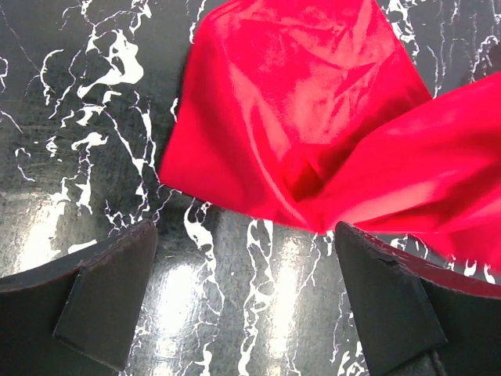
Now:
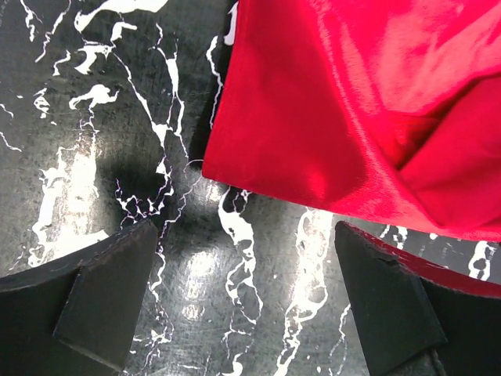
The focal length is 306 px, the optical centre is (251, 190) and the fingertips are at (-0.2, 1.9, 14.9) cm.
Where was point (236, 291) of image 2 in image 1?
[201, 286]
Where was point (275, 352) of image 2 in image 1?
[238, 341]
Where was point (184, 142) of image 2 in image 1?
[156, 171]
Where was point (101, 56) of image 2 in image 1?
[95, 113]
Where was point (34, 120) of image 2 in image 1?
[45, 158]
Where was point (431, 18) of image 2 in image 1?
[327, 81]
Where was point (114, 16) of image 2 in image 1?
[105, 87]
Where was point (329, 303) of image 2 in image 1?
[279, 295]
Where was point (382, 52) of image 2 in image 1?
[295, 104]
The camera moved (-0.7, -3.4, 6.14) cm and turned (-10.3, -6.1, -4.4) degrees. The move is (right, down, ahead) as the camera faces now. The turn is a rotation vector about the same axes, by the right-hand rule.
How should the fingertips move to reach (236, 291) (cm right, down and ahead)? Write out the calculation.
In image 1: (201, 286)
Lens distortion: small
Corrected for the turn = (201, 286) rotated by (10.3, 6.1, 4.4) degrees = (231, 225)
Parallax in y = 225 - 291 = -66 px
Pixels from centre = 225 - 190 = 35 px
Depth = (focal length * move down - pixels from centre * move ahead) / parallax = (306 * (-3.4) - 35 * 6.14) / (-66) = (-1040.4 - 214.9) / (-66) = -1255.3 / (-66) = 19.0 cm
Right of the camera = (x - centre x) * depth / focal length = (236 - 251) * 19.0 / 306 = -0.9 cm
Down from the camera = (y - centre y) * depth / focal length = (291 - 190) * 19.0 / 306 = 6.3 cm
Offset = (right, down, depth) - fingertips = (-0.9, 6.3, 19.0) - (-0.2, 1.9, 14.9) = (-0.7, 4.4, 4.1) cm
Is that point where the fingertips would close? no
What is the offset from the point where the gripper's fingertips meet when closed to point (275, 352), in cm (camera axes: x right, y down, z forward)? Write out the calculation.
In image 1: (238, 341)
Lens distortion: small
Corrected for the turn = (238, 341) rotated by (10.3, 6.1, 4.4) degrees = (262, 277)
Parallax in y = 277 - 352 = -75 px
Pixels from centre = 277 - 190 = 87 px
Depth = (focal length * move down - pixels from centre * move ahead) / parallax = (306 * (-3.4) - 87 * 6.14) / (-75) = (-1040.4 - 534.18) / (-75) = -1574.58 / (-75) = 21.0 cm
Right of the camera = (x - centre x) * depth / focal length = (275 - 251) * 21.0 / 306 = 1.6 cm
Down from the camera = (y - centre y) * depth / focal length = (352 - 190) * 21.0 / 306 = 11.1 cm
Offset = (right, down, depth) - fingertips = (1.6, 11.1, 21.0) - (-0.2, 1.9, 14.9) = (1.8, 9.2, 6.1) cm
Is that point where the fingertips would close? no
